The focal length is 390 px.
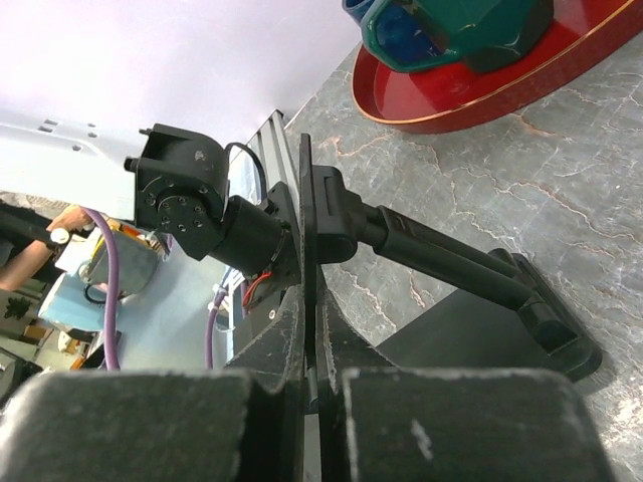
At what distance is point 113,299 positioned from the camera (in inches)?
10.93

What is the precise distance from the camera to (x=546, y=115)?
238mm

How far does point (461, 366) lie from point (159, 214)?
235 millimetres

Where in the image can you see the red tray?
(472,97)

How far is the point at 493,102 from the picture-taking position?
0.248 m

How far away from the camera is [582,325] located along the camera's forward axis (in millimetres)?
171

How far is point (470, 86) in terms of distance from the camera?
0.295 meters

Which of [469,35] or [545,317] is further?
[469,35]

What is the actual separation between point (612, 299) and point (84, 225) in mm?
1525

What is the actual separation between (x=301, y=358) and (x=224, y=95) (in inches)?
23.15

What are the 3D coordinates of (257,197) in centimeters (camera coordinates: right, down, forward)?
(-7.7, -5.6, 49.0)

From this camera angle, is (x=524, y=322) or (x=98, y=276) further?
(x=98, y=276)

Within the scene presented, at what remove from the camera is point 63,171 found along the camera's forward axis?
0.281 m

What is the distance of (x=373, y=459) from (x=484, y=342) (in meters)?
0.184

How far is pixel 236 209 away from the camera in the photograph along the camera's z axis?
1.130 ft

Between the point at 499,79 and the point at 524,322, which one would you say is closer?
the point at 524,322

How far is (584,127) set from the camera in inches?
8.48

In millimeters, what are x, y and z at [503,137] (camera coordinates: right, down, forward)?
(120, -68, 255)
